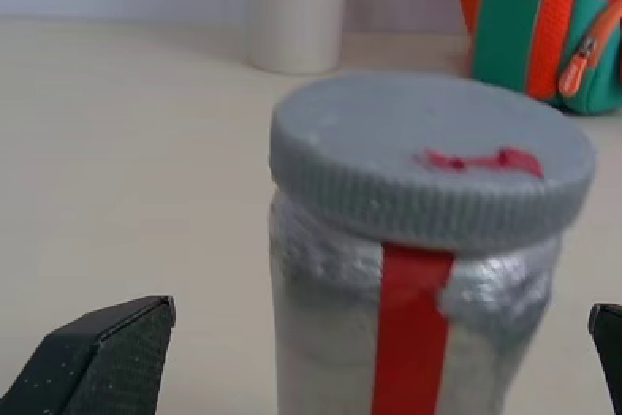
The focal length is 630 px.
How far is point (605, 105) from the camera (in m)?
0.409
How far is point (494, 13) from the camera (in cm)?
40.2
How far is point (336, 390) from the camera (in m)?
0.089
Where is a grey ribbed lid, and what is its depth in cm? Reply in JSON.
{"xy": [353, 138], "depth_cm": 7.8}
